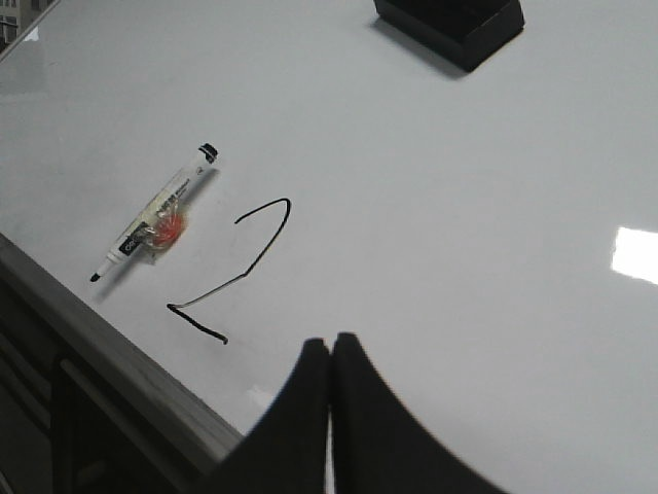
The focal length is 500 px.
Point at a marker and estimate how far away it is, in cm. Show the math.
Pixel: (190, 174)
Edges: (92, 281), (213, 148)
Span in pixels = √((213 - 92)² + (281 - 148)²) = 180 px
Real span ≈ 13.7 cm
Depth = focal length × real span / span in pixels = 500 × 13.7 / 180 = 38.1 cm
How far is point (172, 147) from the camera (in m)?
0.465
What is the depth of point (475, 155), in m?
0.324
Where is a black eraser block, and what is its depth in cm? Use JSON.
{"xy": [465, 31], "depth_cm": 34.7}
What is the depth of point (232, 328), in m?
0.331
